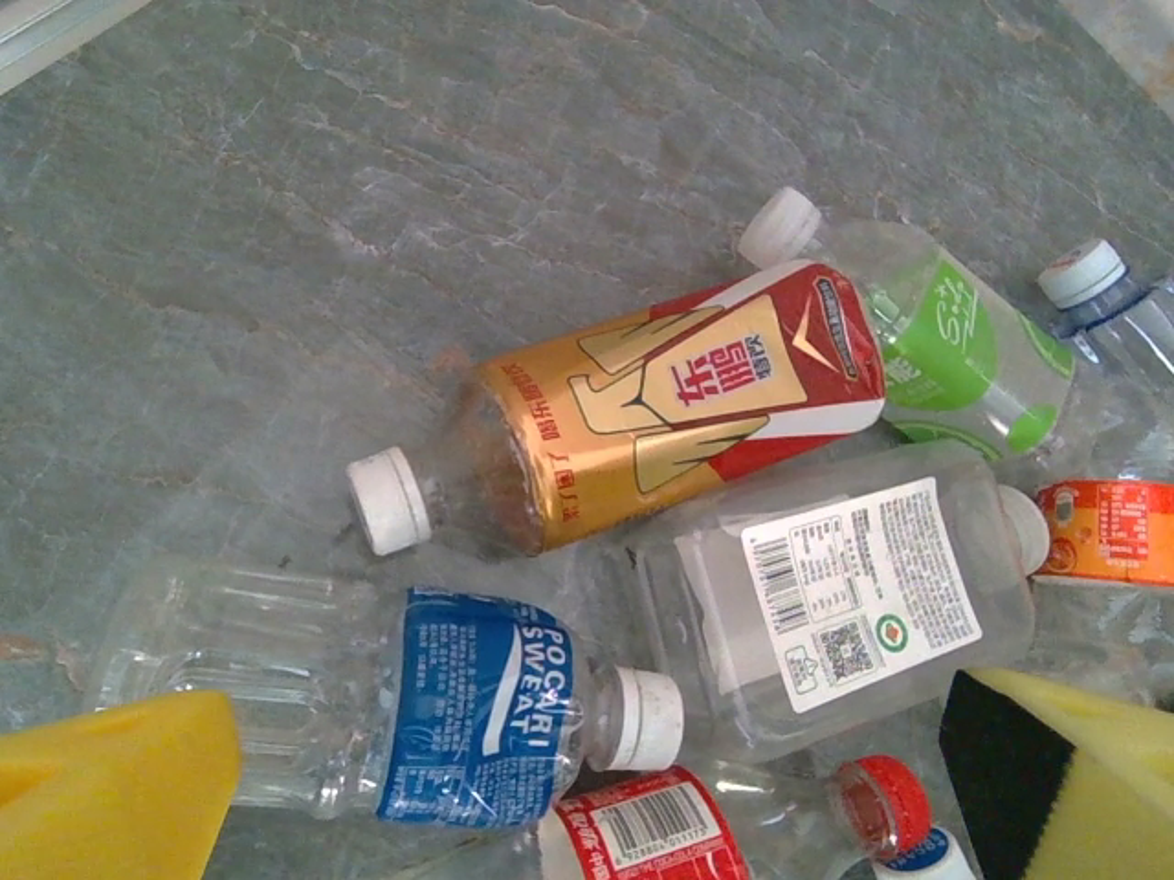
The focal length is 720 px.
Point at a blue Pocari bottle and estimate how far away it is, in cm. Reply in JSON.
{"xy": [430, 706], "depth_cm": 18.6}
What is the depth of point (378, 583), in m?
0.246
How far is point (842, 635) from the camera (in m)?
0.237
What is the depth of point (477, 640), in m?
0.198
